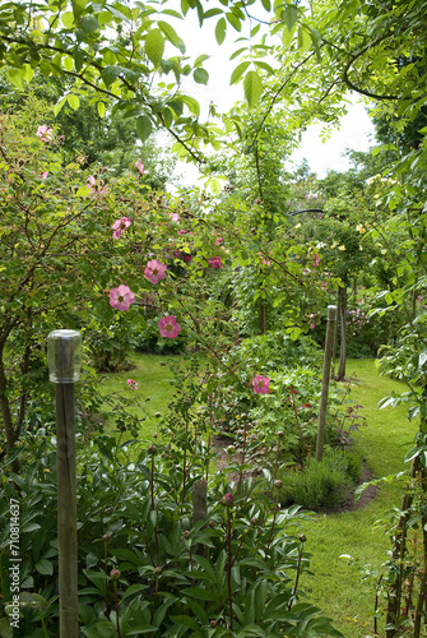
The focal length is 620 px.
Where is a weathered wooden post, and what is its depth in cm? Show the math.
Pixel: (325, 380)
Edges: (318, 459), (332, 306)
Size in the image = √((332 - 318)² + (459 - 306)²) = 154 px
Actual size ≈ 93.9 cm
Depth = focal length · actual size / size in the image = 620 · 93.9 / 154 = 378.0 cm
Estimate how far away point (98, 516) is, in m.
2.16
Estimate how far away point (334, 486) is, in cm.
350.2
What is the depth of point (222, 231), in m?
2.39
